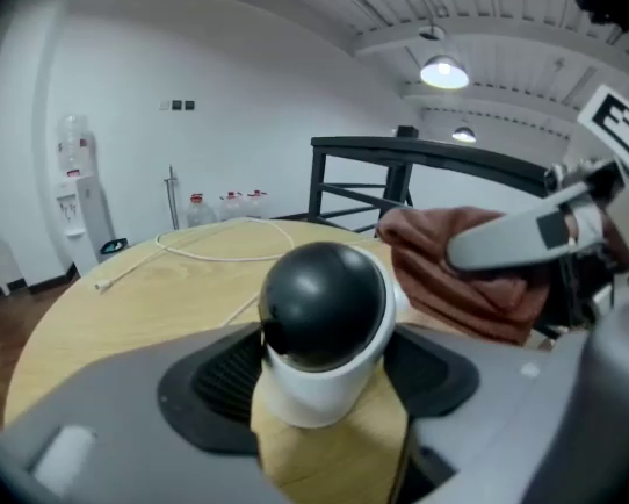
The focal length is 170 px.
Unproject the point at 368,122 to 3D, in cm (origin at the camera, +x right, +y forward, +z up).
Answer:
(91.3, 246.1, 219.5)

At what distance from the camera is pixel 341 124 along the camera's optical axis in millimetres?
2155

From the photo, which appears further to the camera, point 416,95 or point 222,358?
point 416,95

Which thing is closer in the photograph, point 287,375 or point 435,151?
point 287,375

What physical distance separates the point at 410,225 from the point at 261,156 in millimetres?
1974

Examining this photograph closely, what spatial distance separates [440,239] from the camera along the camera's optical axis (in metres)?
0.115

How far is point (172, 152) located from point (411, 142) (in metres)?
1.758

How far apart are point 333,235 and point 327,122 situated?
2.349m

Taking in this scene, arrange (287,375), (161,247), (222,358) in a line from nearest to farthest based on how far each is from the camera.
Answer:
(222,358)
(287,375)
(161,247)

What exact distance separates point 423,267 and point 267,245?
0.249m

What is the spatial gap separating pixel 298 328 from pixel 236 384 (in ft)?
0.193

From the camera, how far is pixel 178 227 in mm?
1432

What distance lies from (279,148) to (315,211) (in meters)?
1.380

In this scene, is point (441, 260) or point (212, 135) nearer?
point (441, 260)

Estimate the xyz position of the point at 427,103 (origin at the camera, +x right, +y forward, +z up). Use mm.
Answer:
(2807, 3016, 3647)

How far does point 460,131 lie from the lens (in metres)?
2.460

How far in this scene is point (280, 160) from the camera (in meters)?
1.853

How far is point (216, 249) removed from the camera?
275mm

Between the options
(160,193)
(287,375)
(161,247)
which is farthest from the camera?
(160,193)

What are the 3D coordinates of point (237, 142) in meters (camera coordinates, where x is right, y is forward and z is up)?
(-0.770, 1.468, 1.073)

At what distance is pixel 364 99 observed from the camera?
85.17 inches

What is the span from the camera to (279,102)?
1504 millimetres

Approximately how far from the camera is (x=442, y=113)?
123.03 inches
